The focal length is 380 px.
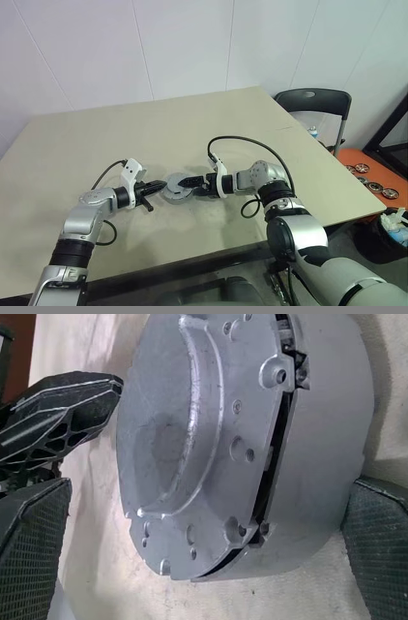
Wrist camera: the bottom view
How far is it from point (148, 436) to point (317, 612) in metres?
0.067

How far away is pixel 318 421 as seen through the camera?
0.079 m

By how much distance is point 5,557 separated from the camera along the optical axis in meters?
0.061

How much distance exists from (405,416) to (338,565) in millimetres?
39

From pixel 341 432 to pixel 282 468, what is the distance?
0.015 metres

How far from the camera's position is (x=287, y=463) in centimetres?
7.8

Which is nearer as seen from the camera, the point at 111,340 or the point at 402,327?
the point at 402,327

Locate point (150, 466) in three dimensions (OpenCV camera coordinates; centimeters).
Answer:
(-1.6, 0.0, 10.9)

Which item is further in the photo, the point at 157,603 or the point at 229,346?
the point at 157,603

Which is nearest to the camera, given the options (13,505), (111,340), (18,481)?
(13,505)

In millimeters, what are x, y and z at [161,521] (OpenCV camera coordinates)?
(-12, 16, 110)

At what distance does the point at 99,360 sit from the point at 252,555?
222mm

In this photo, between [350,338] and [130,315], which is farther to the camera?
[130,315]

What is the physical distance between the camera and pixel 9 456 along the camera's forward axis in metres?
0.161

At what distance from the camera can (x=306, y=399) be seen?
0.076 meters

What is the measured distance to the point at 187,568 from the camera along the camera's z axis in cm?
9.7

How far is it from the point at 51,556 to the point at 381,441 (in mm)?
84

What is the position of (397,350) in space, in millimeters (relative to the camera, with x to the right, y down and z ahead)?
(46, -28, 94)

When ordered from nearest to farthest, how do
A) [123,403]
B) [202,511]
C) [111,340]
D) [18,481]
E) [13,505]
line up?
[13,505]
[202,511]
[123,403]
[18,481]
[111,340]

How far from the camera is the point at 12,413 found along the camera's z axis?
0.159 m

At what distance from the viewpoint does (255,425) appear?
0.257 feet

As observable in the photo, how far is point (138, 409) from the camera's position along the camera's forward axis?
12.1 centimetres

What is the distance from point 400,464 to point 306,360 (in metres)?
0.037
